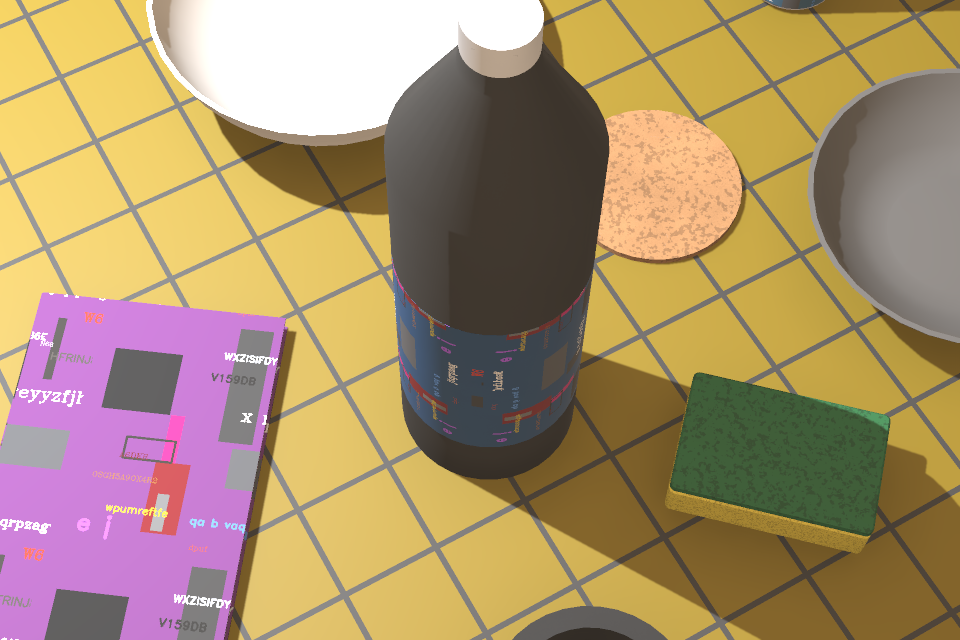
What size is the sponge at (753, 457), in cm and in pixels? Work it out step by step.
Real span ≈ 9.9 cm
Endpoints: (678, 440), (880, 486)
Apparent span = √((880 − 678)² + (486 − 440)²) = 207 px
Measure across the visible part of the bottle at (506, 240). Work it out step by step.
Real span ≈ 8.4 cm
Endpoints: (390, 240), (596, 240)
Apparent span = 596 − 390 = 206 px
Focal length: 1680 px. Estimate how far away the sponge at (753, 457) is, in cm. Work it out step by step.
Distance from the camera = focal length × real span ÷ apparent span = 1680 × 9.9 ÷ 207 = 80.3 cm
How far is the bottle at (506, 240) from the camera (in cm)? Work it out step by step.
Distance from the camera = focal length × real span ÷ apparent span = 1680 × 8.4 ÷ 206 = 68.5 cm
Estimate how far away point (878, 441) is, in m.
0.818
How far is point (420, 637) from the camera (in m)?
0.800
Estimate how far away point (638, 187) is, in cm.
91.7
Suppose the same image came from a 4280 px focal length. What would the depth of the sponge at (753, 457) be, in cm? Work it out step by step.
Distance from the camera = focal length × real span ÷ apparent span = 4280 × 9.9 ÷ 207 = 204.7 cm
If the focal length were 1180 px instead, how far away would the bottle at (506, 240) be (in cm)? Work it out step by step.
Distance from the camera = focal length × real span ÷ apparent span = 1180 × 8.4 ÷ 206 = 48.1 cm
